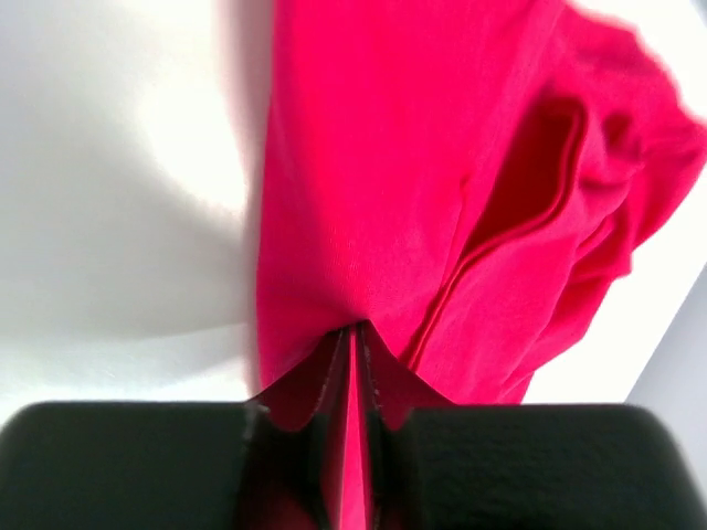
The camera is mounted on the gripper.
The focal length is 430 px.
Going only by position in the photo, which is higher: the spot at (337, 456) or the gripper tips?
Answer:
The gripper tips
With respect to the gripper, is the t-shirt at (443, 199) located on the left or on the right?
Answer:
right
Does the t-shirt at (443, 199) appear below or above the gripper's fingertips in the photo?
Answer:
Above
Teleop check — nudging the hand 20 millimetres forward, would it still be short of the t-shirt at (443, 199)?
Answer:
Yes
